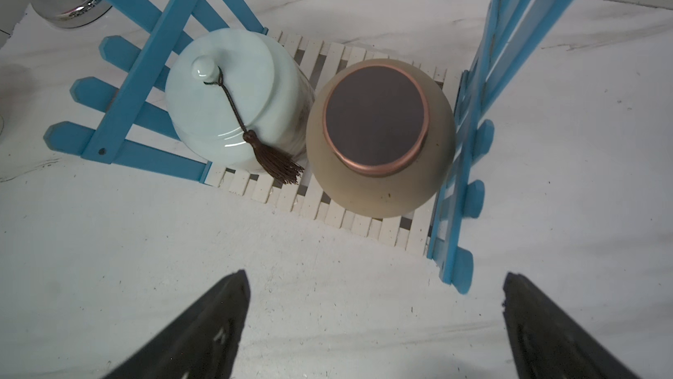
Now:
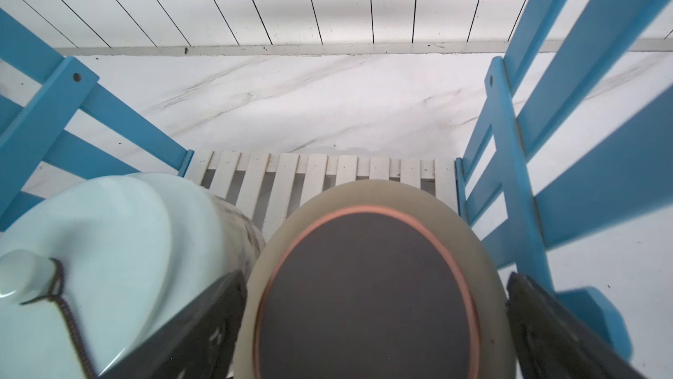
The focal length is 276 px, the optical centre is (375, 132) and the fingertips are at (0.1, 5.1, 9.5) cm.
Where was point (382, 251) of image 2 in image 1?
[388, 87]
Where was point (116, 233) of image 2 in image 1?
[245, 59]
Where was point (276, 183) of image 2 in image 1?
[325, 64]
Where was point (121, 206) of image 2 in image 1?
[246, 46]
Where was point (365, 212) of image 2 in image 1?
[382, 66]
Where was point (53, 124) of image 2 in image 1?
out of view
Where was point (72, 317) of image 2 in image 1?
[229, 95]
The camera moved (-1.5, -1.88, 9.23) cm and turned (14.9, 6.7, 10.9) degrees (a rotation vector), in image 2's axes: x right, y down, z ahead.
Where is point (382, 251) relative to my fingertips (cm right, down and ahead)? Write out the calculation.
In image 1: (388, 87)
Lens distortion: small, but non-square pixels can throw off triangulation
Depth by eye ≈ 9.1 cm
Right of the camera ≈ 0.3 cm
Down from the camera ≈ 3.6 cm
From the fingertips = (right, down, depth) − fingertips = (0.3, 3.6, 9.1) − (0.1, 5.1, 9.5) = (0.2, -1.5, -0.4) cm
Between the fingers? maybe
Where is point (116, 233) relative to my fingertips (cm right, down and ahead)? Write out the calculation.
In image 1: (245, 59)
Lens distortion: small
With the camera's turn undone = (245, 59) rotated by (-14.9, -6.7, -10.9) degrees = (201, 160)
Disparity in x = 201 − 116 = 85 px
Pixels from centre = 201 − 375 = -174 px
Depth = (focal length × move right − pixels from centre × move ahead) / disparity = (276 × (-1.5) − (-174) × 9.23) / 85 = (-414 − (-1606.02)) / 85 = 1192.02 / 85 = 14.0 cm
Right of the camera ≈ -13.1 cm
Down from the camera ≈ 4.8 cm
From the fingertips = (right, down, depth) − fingertips = (-13.1, 4.8, 14.0) − (0.1, 5.1, 9.5) = (-13.2, -0.3, 4.5) cm
Between the fingers? no
